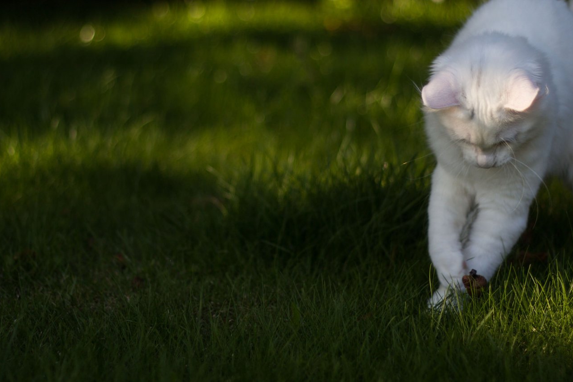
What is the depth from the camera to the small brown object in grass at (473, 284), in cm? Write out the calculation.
Opposite edges: (464, 275), (478, 294)
Real size parallel to the image plane ≈ 2.5 cm
Apparent size = sqrt((478 - 464)^2 + (294 - 275)^2) = 24 px
Focal length ≈ 2170 px
Distance from the camera = focal length * real size / apparent size = 2170 * 2.5 / 24 = 226.0 cm
